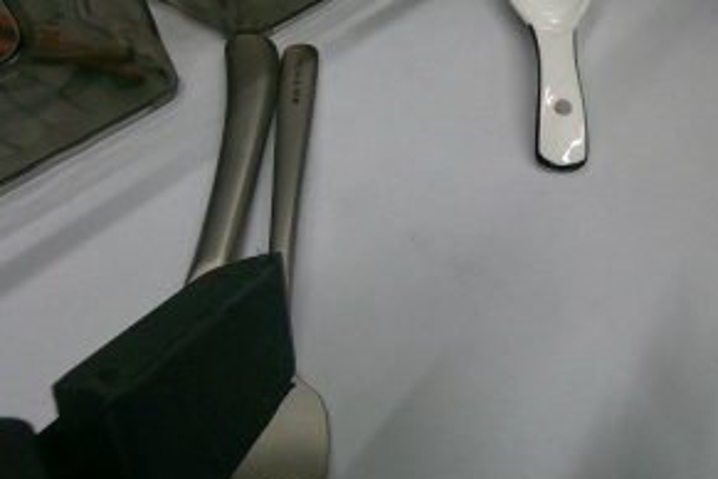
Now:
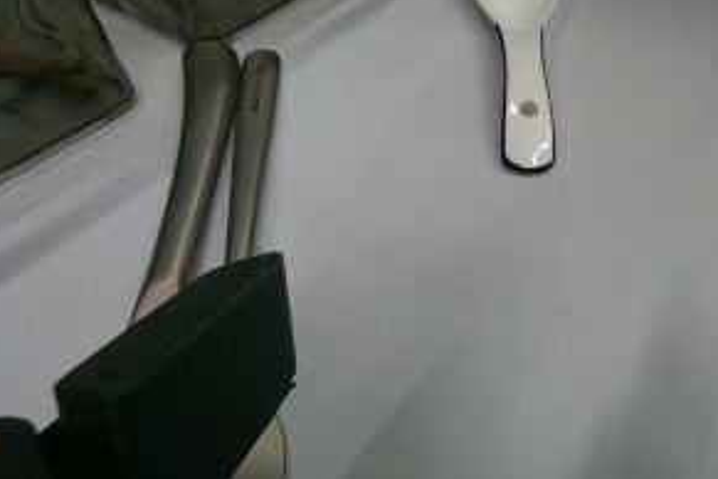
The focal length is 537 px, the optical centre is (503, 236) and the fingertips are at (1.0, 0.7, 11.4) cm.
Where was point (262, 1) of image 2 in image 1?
out of view
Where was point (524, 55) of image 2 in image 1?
[557, 55]
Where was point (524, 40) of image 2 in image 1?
[557, 41]
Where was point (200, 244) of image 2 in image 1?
[244, 229]
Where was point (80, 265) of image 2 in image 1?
[130, 245]
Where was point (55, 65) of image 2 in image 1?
[107, 53]
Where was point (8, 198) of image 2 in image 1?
[60, 180]
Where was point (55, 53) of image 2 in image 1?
[106, 42]
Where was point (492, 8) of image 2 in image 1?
[525, 9]
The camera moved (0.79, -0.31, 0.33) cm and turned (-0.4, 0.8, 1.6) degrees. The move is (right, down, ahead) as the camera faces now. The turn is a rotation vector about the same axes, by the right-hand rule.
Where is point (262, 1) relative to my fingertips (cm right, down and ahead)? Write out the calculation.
In image 1: out of view, so can't triangulate
Estimated depth ≈ 20.5 cm
Right of the camera ≈ -9.3 cm
Down from the camera ≈ -9.1 cm
Offset = (right, down, depth) - fingertips = (-9.3, -9.1, 20.5) - (1.0, 0.7, 11.4) = (-10.3, -9.8, 9.1) cm
Would the fingertips close on that exact spot? no
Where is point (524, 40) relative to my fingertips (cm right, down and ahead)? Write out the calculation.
In image 1: (557, 41)
Lens distortion: small
With the camera's turn undone = (557, 41) rotated by (0.4, -0.8, -1.6) degrees = (544, 36)
Disparity in x = 544 - 524 = 20 px
Pixels from centre = 544 - 503 = 41 px
Depth = (focal length × move right - pixels from centre × move ahead) / disparity = (537 × 0.79 - 41 × 0.33) / 20 = (424.23 - 13.53) / 20 = 410.7 / 20 = 20.5 cm
Right of the camera = (x - centre x) × depth / focal length = (524 - 503) × 20.5 / 537 = 0.8 cm
Down from the camera = (y - centre y) × depth / focal length = (40 - 236) × 20.5 / 537 = -7.5 cm
Offset = (right, down, depth) - fingertips = (0.8, -7.5, 20.5) - (1.0, 0.7, 11.4) = (-0.2, -8.2, 9.1) cm
Would the fingertips close on that exact spot? no
